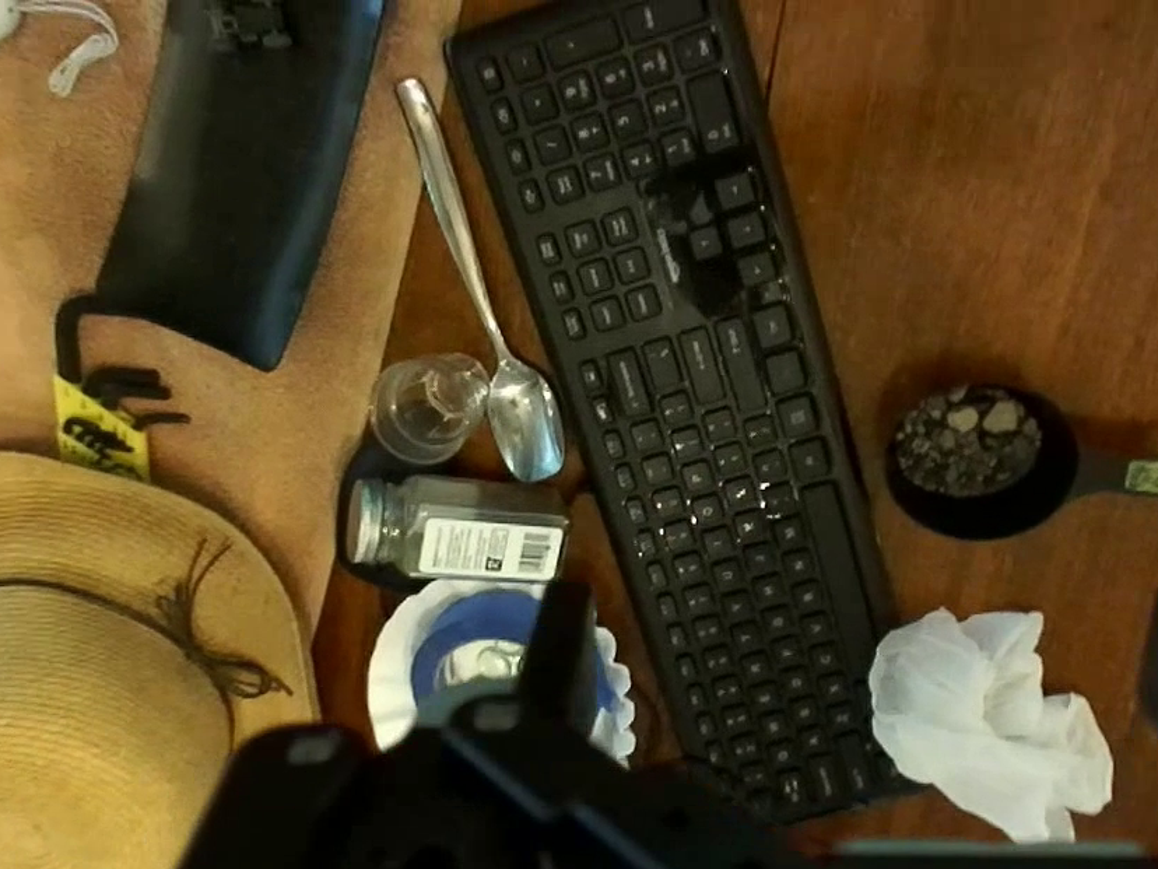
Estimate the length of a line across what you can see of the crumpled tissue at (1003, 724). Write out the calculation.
Actual size ≈ 9.6 cm
Edge pixels: (905, 776), (1063, 693)
Size in the image = √((1063 - 905)² + (776 - 693)²) = 178 px
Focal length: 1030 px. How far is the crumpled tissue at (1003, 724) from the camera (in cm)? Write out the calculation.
Depth = focal length · actual size / size in the image = 1030 · 9.6 / 178 = 55.6 cm
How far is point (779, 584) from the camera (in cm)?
55.3
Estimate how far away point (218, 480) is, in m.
0.593
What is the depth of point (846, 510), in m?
0.541
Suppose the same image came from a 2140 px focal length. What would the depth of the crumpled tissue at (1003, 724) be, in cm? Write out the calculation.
Depth = focal length · actual size / size in the image = 2140 · 9.6 / 178 = 115.4 cm
